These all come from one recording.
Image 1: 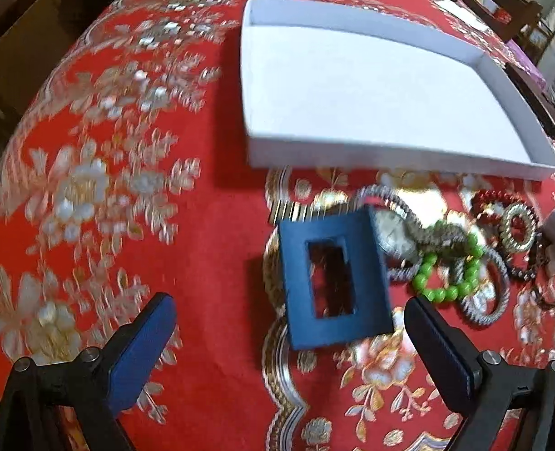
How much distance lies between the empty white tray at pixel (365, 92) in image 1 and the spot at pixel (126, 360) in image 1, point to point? 24.7 cm
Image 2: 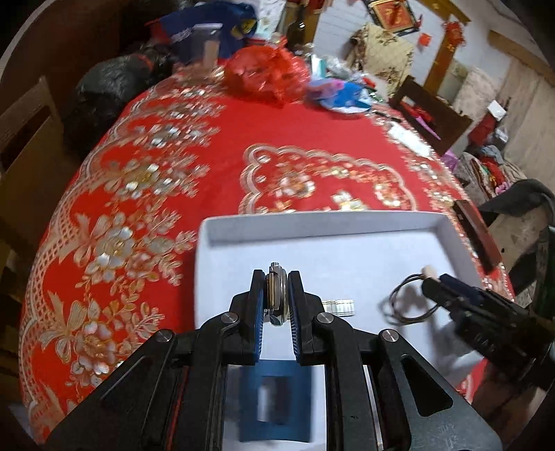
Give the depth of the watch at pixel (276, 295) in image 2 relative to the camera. 10.6 cm
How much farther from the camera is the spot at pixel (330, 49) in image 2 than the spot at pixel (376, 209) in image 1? 165.6 cm
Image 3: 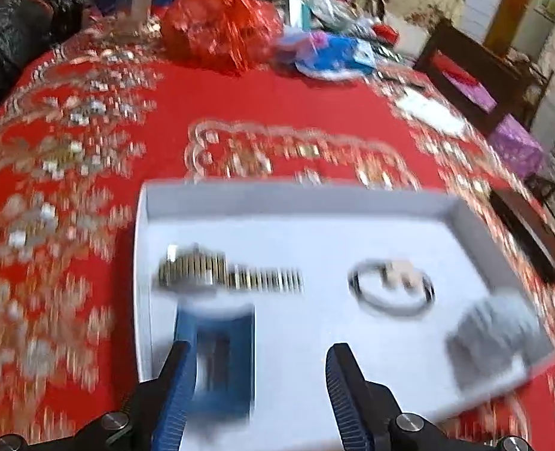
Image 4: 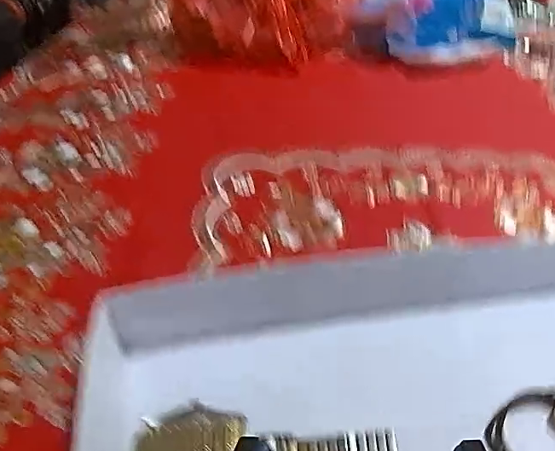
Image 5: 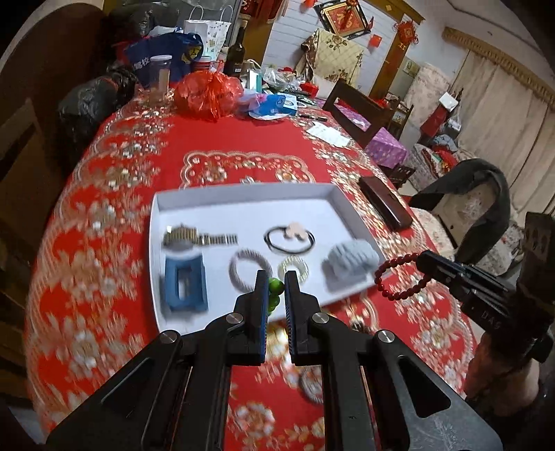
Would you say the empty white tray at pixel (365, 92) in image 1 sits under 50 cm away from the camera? yes
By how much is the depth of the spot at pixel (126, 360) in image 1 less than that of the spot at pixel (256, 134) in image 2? 25.2 cm
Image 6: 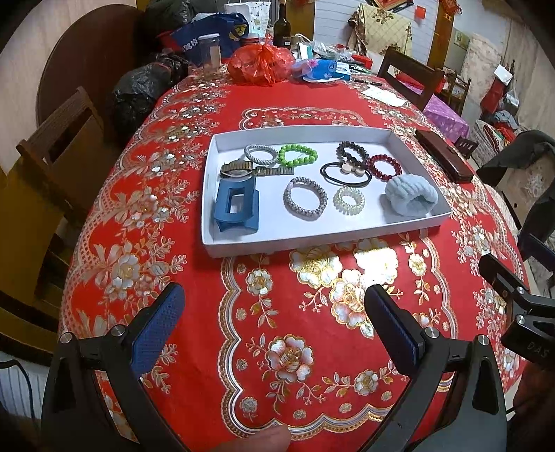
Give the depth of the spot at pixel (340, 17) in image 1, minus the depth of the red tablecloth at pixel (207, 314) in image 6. 4.9 cm
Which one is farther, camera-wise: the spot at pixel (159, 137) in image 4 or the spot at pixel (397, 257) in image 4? the spot at pixel (159, 137) in image 4
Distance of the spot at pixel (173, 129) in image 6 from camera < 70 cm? yes
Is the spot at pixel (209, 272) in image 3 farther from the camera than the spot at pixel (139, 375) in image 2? yes
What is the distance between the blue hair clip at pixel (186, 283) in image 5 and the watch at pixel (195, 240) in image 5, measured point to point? 6.1 cm
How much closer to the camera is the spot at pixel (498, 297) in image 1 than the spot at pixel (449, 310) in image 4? 9.8 cm
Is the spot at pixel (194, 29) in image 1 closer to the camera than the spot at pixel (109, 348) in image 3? no
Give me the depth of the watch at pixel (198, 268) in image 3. 25.3 cm
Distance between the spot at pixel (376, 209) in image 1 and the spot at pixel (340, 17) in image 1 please 24.0 cm
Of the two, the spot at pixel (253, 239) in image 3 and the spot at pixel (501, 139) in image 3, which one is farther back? the spot at pixel (501, 139) in image 3
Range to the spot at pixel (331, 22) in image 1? 25.2 cm
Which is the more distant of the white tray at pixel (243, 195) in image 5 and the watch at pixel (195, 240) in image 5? the white tray
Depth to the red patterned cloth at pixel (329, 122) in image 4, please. 42.5 cm
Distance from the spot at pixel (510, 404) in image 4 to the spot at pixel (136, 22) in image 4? 61.3 cm
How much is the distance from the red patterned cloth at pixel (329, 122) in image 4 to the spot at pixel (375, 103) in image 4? 5.8 cm
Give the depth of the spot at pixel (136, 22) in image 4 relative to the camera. 62.6 cm
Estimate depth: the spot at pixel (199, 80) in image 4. 51.0 cm
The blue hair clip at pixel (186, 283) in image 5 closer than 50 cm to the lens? yes
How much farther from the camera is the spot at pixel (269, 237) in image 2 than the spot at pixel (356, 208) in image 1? 4.1 cm
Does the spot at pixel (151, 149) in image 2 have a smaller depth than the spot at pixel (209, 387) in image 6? no
